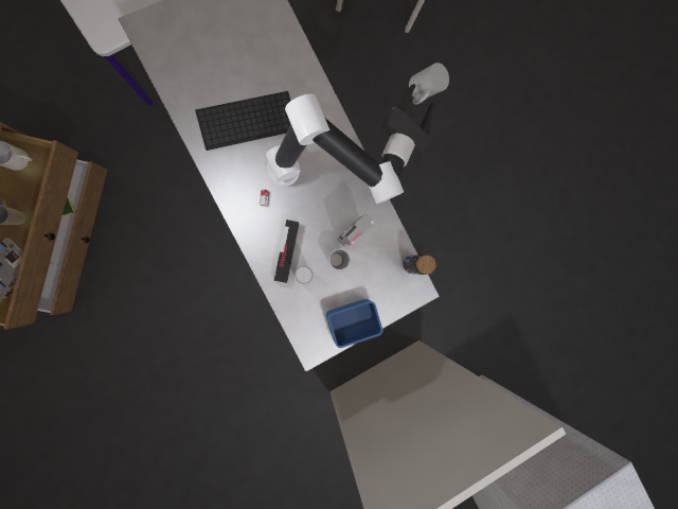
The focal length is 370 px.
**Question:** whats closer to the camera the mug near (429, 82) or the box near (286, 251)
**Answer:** The mug

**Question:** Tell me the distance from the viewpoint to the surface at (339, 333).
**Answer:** 1.198 m

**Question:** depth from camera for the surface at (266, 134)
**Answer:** 1.174 m

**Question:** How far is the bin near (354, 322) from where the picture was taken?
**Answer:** 1.206 m

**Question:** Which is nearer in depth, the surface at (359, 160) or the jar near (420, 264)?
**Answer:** The surface at (359, 160)

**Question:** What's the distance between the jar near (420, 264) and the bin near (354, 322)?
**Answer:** 0.297 m

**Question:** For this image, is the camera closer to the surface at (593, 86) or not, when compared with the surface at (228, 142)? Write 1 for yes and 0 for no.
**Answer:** 0

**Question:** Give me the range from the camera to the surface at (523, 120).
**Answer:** 2.039 m

